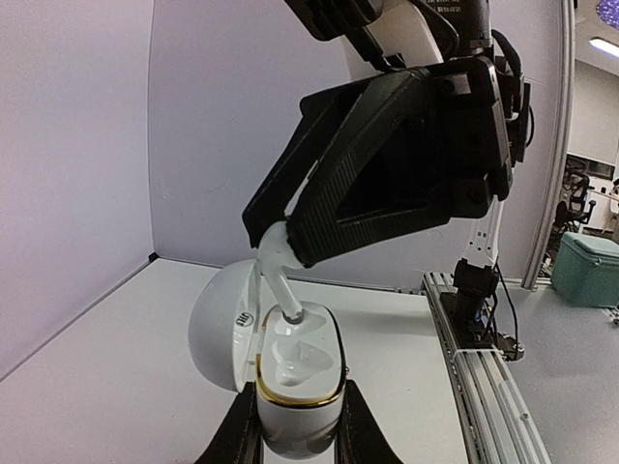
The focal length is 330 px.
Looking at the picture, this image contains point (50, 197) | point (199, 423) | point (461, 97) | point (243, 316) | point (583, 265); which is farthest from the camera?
point (583, 265)

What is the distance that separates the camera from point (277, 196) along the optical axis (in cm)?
11.1

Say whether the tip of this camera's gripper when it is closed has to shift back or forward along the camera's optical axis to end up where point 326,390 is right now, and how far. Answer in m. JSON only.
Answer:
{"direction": "back", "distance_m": 0.026}

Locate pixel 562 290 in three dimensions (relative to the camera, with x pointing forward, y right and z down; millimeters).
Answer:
(688, 715, 175)

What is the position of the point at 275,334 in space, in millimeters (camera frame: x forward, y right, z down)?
(84, -7, 29)

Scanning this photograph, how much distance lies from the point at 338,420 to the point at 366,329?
57.3 centimetres

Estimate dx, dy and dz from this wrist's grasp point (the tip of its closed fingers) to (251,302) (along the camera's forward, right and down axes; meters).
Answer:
(0.004, -0.014, -0.030)

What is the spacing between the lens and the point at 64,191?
520mm

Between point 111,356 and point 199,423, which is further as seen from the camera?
point 111,356

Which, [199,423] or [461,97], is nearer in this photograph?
[461,97]

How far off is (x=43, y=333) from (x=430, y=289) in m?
0.86

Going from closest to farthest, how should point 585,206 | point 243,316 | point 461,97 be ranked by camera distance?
point 243,316 → point 461,97 → point 585,206

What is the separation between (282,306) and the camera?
9.2 cm

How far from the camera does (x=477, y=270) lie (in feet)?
1.75

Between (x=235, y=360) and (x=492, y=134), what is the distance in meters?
0.12

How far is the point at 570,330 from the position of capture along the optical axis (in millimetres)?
548

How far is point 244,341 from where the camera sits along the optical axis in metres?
0.09

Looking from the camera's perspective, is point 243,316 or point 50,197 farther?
point 50,197

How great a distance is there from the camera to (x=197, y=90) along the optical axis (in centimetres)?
72.7

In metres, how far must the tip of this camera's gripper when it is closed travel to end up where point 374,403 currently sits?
0.40

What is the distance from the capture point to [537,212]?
2.308 feet

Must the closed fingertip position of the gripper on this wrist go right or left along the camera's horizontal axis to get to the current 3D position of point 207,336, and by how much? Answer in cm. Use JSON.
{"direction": "left", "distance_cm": 2.5}

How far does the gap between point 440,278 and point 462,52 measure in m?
0.71

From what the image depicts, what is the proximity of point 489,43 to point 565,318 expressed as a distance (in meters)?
0.76

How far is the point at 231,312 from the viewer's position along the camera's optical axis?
8.8 centimetres

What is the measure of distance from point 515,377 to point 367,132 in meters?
0.56

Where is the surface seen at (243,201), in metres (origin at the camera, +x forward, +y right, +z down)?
(0.801, -0.141, -0.061)
